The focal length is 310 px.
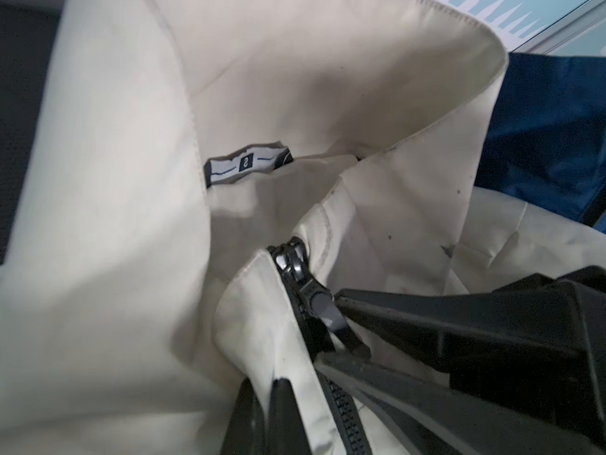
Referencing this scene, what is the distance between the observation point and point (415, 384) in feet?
0.382

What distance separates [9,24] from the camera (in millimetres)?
118

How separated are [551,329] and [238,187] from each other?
0.134 m

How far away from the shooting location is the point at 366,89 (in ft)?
0.562

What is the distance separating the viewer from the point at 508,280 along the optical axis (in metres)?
0.224

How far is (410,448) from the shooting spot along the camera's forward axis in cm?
13.2

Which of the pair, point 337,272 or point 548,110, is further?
point 548,110

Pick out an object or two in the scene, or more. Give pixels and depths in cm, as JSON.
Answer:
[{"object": "zipper", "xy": [308, 289], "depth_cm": 12.1}]

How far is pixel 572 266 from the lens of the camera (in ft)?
0.690

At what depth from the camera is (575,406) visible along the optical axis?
109mm

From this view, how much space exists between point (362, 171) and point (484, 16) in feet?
1.191

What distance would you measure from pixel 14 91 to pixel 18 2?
0.187 ft

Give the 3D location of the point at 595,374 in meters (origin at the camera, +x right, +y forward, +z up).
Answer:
(0.088, 0.109, -0.042)

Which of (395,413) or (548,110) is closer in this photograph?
(395,413)

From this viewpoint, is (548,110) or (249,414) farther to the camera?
(548,110)

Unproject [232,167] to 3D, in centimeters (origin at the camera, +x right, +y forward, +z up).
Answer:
(-3.5, 15.1, 2.8)

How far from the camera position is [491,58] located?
14.2 cm

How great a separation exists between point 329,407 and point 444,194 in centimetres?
11.7
